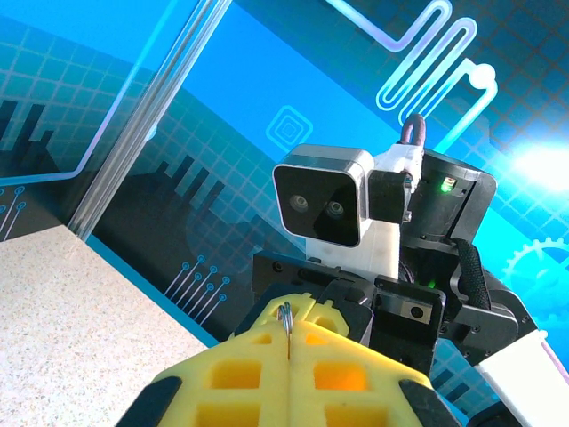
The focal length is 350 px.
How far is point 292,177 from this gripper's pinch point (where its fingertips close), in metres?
0.08

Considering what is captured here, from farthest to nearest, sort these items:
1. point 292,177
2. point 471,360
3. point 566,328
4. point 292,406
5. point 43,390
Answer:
point 566,328
point 43,390
point 471,360
point 292,177
point 292,406

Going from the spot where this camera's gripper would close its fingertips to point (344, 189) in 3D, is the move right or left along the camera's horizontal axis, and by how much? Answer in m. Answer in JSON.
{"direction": "right", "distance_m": 0.024}

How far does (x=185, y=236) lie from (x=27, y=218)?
298 millimetres

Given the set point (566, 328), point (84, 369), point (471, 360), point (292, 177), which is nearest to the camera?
point (292, 177)

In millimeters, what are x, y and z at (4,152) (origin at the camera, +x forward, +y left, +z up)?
(509, 417, 90)

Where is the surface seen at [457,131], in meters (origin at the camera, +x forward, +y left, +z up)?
(0.610, -0.307, 0.145)

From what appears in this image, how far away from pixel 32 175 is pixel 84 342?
29.8 cm

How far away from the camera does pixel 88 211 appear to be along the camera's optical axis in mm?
777

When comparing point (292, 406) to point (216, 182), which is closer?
point (292, 406)

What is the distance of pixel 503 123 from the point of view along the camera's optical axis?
59.1cm

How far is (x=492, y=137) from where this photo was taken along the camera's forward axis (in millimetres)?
599

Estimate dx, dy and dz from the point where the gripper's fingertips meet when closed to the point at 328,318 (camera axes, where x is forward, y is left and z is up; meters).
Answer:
(0.051, -0.017, -0.010)

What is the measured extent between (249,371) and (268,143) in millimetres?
641

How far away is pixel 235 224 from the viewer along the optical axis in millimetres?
741

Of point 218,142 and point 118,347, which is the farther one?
point 218,142

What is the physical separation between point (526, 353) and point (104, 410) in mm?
558

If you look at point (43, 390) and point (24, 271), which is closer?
point (43, 390)

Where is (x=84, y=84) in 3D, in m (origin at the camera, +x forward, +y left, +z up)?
(0.547, 0.320, 0.204)

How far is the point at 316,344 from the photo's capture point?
77 millimetres

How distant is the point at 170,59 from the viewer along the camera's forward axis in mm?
666

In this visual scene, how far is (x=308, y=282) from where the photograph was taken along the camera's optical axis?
6.99 inches

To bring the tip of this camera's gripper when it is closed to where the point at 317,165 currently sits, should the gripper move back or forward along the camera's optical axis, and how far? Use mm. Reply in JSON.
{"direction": "forward", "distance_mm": 58}

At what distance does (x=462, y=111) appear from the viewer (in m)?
0.60

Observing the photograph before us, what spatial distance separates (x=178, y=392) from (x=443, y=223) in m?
0.21

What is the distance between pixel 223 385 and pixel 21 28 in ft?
1.72

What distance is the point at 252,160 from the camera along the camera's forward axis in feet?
2.31
